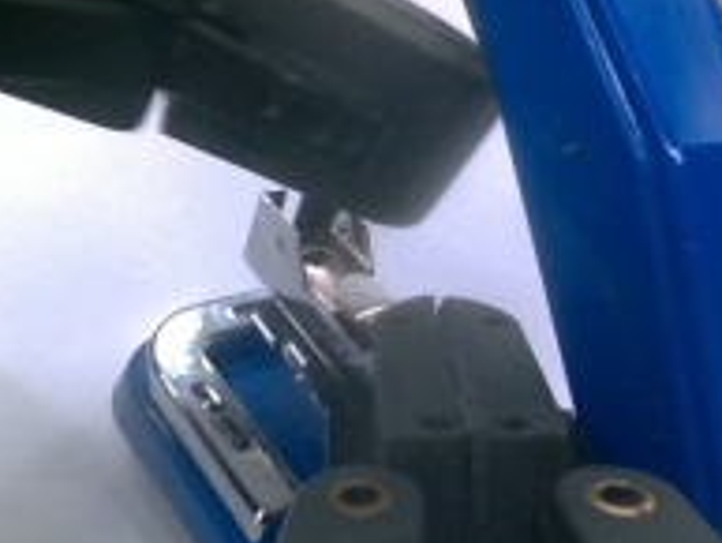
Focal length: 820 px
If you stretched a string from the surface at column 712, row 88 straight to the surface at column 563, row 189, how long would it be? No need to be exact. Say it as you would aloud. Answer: Two centimetres.
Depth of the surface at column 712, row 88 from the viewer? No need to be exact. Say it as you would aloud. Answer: Eight centimetres.
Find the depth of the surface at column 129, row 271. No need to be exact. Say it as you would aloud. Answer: Nineteen centimetres.
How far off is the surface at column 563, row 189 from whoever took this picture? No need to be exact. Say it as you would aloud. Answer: Nine centimetres.
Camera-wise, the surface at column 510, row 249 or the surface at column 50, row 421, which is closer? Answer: The surface at column 50, row 421.
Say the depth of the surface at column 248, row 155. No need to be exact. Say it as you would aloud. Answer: Ten centimetres.
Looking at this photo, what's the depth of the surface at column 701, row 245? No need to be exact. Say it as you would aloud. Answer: Eight centimetres.
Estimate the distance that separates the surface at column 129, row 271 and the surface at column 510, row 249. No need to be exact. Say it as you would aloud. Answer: Nine centimetres.
